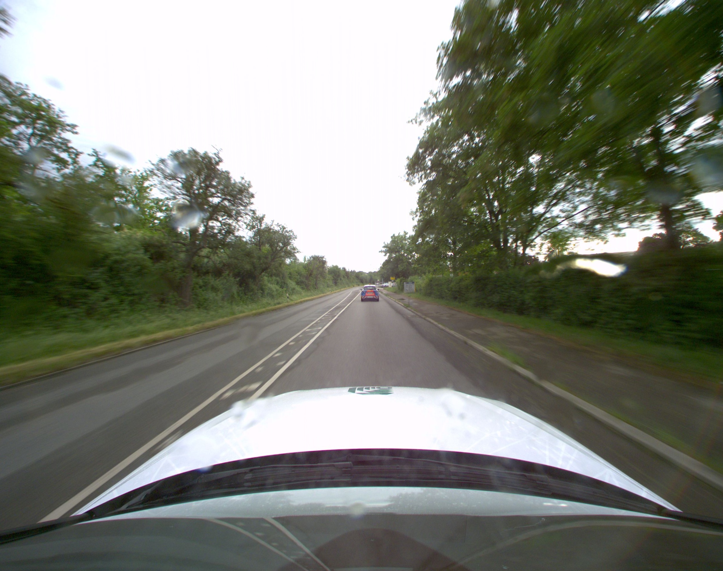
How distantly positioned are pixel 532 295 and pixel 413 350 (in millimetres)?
6338

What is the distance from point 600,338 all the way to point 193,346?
10.4 m

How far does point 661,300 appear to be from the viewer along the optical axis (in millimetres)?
5804

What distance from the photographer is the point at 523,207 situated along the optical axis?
22.0ft

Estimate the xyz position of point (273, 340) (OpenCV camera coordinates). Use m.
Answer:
(-2.58, 1.55, 7.48)

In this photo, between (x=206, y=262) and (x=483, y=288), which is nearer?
(x=483, y=288)

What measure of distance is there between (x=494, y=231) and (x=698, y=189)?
6463 mm

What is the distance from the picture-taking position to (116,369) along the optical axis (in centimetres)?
557

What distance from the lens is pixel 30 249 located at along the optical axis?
28.9 feet

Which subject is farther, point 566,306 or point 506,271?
point 506,271

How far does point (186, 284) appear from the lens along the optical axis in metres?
15.8

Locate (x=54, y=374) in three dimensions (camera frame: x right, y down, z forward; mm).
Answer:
(-6148, 1758, 5325)

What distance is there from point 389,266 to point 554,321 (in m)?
35.6

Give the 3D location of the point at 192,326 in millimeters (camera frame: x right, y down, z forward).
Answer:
(-7429, 1789, 11545)

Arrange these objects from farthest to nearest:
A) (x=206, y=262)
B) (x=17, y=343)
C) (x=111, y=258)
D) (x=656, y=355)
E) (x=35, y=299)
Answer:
(x=206, y=262), (x=111, y=258), (x=35, y=299), (x=17, y=343), (x=656, y=355)

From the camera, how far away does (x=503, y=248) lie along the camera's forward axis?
1419cm

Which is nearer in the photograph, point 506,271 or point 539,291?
point 539,291

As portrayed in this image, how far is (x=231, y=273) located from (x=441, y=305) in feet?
57.2

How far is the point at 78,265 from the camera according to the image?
34.5 ft

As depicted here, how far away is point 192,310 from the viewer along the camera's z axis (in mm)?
15087

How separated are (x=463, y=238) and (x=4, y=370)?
15831 mm

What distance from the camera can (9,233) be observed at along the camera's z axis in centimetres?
834

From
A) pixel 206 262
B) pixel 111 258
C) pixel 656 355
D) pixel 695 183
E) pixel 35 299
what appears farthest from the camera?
pixel 206 262
